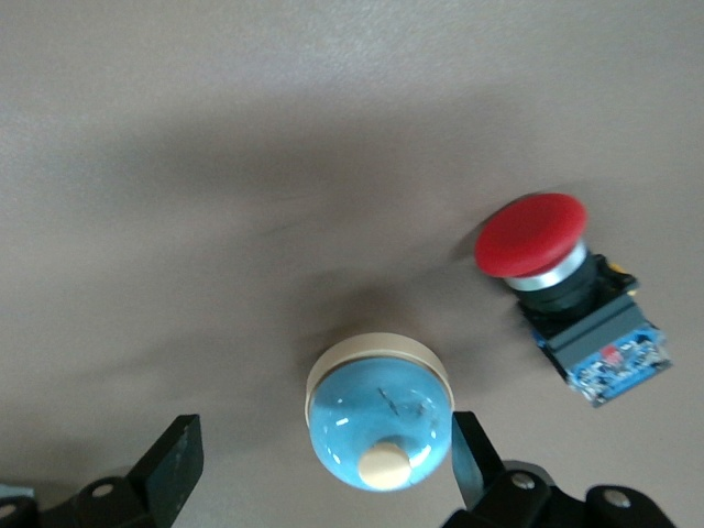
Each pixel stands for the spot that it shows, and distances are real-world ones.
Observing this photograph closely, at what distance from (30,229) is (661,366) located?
240mm

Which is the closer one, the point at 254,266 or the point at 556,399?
the point at 254,266

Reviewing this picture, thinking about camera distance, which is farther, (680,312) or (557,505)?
(680,312)

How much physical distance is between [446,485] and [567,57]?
0.196m

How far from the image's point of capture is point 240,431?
0.650 ft

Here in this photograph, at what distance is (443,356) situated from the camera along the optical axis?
185mm

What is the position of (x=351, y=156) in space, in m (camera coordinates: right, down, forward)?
(-0.001, -0.039, 0.151)

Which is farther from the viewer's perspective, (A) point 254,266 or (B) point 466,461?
(A) point 254,266

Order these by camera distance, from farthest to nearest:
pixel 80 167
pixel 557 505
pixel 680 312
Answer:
pixel 680 312
pixel 80 167
pixel 557 505

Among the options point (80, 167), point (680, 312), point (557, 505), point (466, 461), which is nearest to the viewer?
point (557, 505)

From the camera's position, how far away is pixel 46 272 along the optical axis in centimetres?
16.6

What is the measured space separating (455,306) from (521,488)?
83mm

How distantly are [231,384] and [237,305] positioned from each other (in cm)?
4.0

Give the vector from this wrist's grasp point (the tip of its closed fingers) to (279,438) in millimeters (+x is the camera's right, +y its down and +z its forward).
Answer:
(-24, 22, 36)

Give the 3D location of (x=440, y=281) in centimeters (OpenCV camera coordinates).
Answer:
(3.4, 0.6, 17.1)

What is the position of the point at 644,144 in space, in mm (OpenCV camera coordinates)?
(104, -43, 151)

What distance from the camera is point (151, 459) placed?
11.9 centimetres

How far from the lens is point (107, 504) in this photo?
98mm

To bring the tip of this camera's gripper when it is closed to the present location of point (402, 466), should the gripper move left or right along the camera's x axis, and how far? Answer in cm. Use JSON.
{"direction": "right", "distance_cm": 2.8}

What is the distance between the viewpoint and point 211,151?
15.0cm

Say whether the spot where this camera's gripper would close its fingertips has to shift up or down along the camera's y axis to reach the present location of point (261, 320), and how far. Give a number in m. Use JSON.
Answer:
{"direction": "up", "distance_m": 0.037}

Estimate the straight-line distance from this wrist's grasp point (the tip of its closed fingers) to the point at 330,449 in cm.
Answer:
1.1

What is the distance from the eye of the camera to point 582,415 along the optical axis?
0.197m

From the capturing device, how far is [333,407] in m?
0.162

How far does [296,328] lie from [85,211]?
0.092 m

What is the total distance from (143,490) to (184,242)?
3.37 inches

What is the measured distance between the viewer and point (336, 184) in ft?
0.509
